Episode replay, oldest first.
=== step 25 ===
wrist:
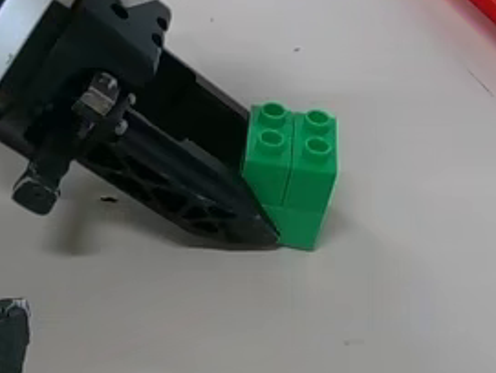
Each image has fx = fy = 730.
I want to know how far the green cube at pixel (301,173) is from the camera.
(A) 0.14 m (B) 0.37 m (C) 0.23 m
C

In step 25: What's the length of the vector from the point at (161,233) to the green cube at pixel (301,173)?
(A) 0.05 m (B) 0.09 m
A

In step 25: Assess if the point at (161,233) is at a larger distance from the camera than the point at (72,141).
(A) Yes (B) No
A

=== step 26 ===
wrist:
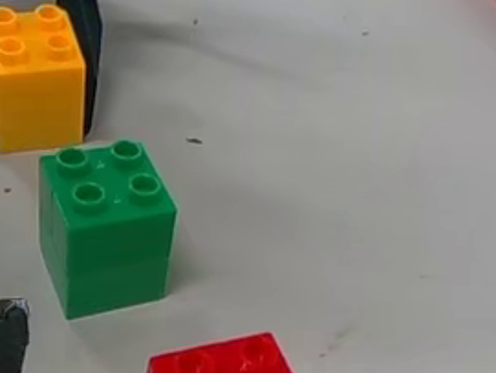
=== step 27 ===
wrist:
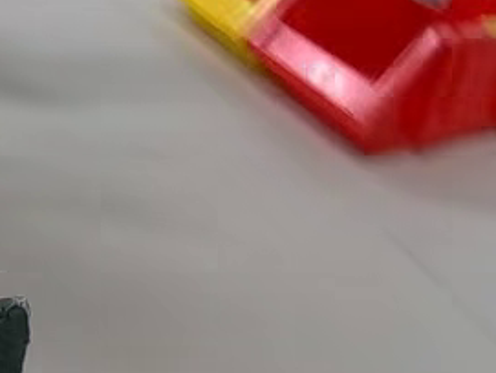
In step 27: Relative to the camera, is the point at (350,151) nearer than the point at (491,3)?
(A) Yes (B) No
A

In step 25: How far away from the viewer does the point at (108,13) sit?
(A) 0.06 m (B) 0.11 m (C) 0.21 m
C

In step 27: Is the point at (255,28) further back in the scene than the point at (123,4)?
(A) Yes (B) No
B

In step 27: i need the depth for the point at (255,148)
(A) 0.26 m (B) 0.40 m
B

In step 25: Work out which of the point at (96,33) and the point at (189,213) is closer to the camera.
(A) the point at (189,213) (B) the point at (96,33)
B

